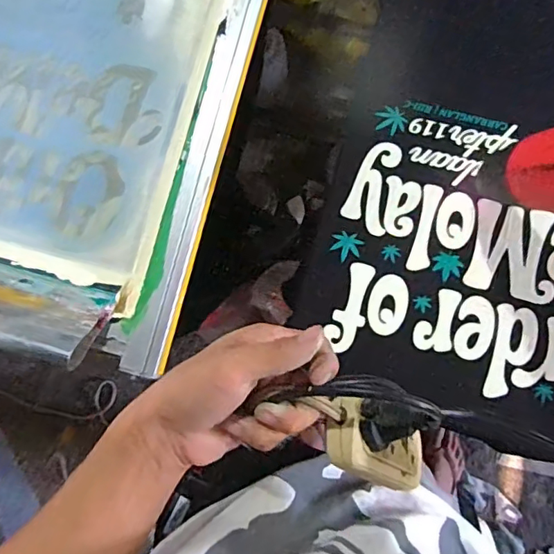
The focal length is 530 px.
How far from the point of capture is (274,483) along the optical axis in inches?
17.98

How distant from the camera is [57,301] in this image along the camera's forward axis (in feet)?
1.851

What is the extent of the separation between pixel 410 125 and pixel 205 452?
0.442 m

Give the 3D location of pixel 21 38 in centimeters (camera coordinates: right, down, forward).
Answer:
(-31.5, -29.8, 66.4)

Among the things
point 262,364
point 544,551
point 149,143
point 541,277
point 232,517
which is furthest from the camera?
point 544,551

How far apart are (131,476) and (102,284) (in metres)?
0.288

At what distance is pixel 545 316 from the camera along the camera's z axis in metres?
0.559

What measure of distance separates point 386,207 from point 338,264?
0.088 metres

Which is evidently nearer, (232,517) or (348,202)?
(232,517)

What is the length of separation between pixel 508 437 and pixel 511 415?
22 millimetres

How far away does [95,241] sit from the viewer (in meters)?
0.622

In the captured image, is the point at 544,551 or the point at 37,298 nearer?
the point at 37,298

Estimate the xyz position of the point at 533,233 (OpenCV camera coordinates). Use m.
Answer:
(0.290, -0.051, 0.574)

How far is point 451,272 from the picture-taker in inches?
22.82

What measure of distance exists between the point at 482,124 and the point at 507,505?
3.714 ft

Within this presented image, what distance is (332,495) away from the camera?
47.6 cm

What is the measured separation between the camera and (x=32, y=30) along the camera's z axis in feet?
2.173

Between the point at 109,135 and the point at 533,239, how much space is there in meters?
0.510

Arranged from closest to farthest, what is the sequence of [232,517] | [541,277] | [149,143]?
[232,517], [541,277], [149,143]

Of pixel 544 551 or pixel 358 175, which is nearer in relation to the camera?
pixel 358 175

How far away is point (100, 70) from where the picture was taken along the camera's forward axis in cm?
64.9

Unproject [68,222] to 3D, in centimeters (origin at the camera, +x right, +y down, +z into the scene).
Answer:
(-23.8, -6.6, 63.1)

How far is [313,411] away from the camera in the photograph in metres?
0.342
